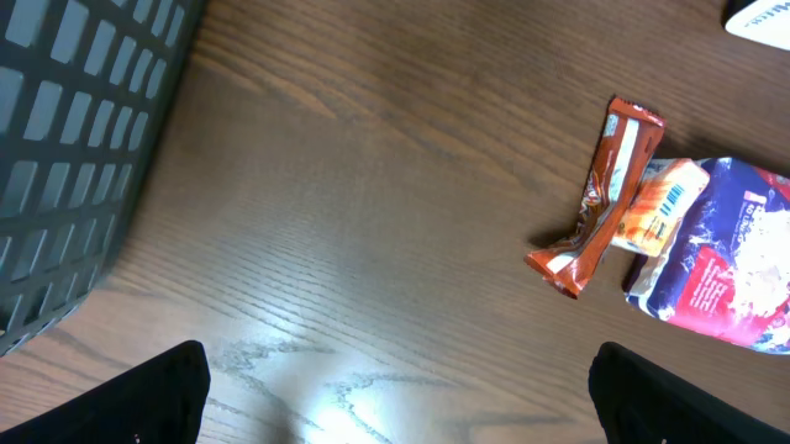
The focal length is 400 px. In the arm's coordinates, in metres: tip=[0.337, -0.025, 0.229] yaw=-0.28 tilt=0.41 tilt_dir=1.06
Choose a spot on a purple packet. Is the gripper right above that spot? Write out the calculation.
Purple packet: at (711, 287)
Going straight down, the gripper lands at: (367, 245)
Offset right in the image ≈ 0.257 m
Offset up in the image ≈ -0.024 m
Image right, in the arm's axes = (cos(yaw), sin(yaw)) = (cos(-0.28), sin(-0.28)) = (0.961, -0.276)
Image up, in the arm's axes = (-sin(yaw), cos(yaw)) = (0.276, 0.961)
Move = offset right × image right + offset up × image up = 0.257 × (0.961, -0.276) + (-0.024) × (0.276, 0.961) = (0.240, -0.094) m
Target = tip + move = (0.337, -0.025) + (0.240, -0.094) = (0.577, -0.119) m
Length of the move = √(0.240² + (-0.094)²) = 0.258 m
Lined up (within 0.02 m)? 0.258 ≥ 0.02, so no
